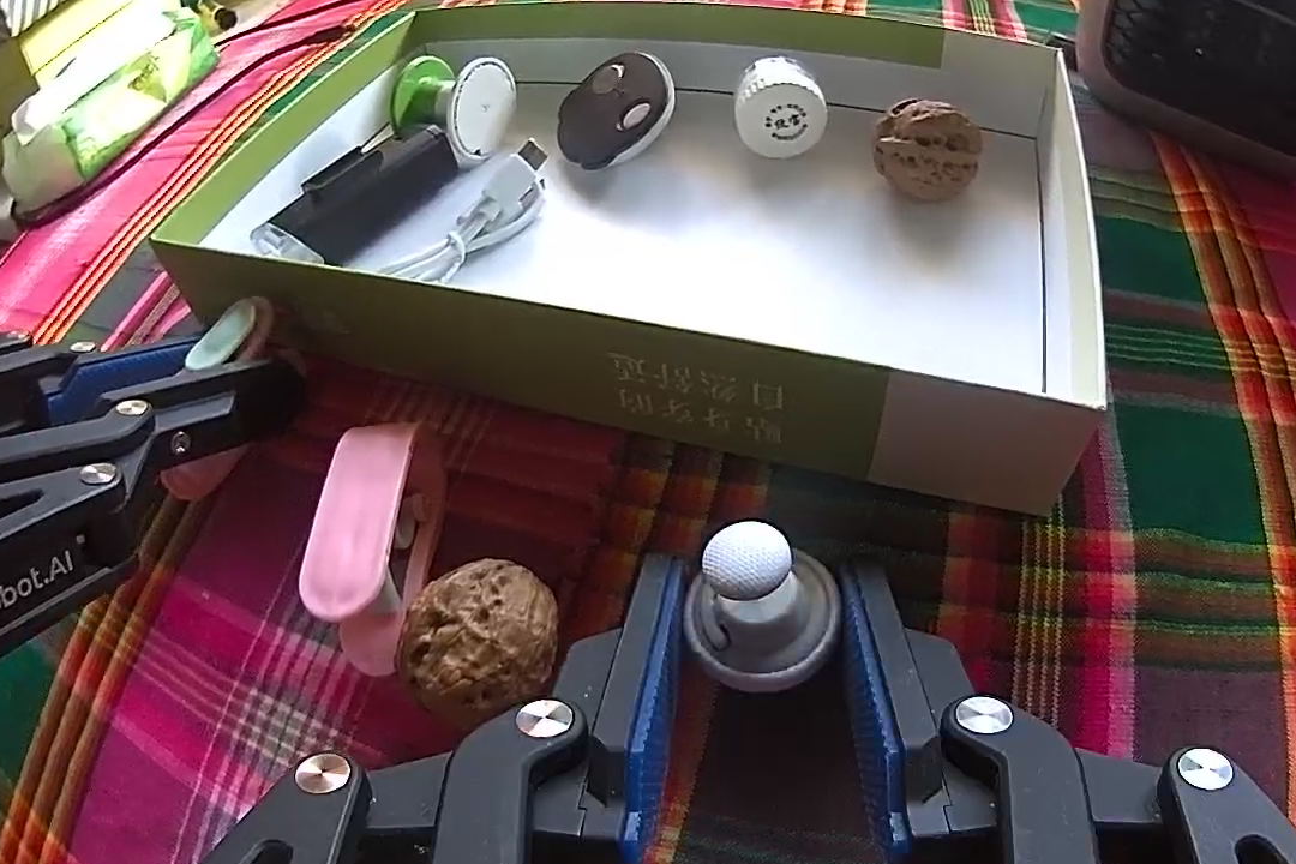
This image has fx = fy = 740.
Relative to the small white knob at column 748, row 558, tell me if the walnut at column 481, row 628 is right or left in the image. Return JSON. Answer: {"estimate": "left"}
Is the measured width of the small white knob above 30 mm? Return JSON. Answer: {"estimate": false}
